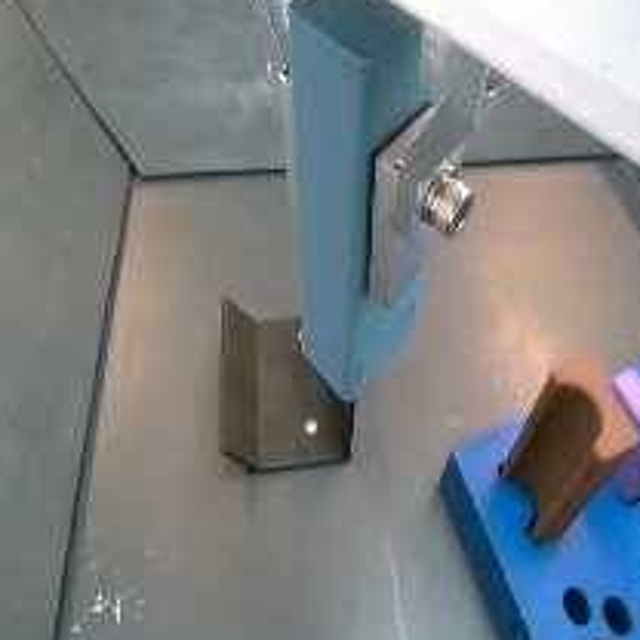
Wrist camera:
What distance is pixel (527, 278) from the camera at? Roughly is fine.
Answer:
52 cm
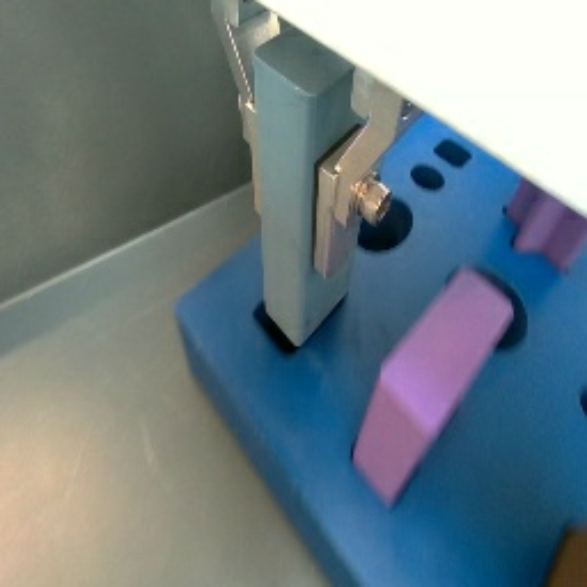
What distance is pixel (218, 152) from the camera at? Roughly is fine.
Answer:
29 cm
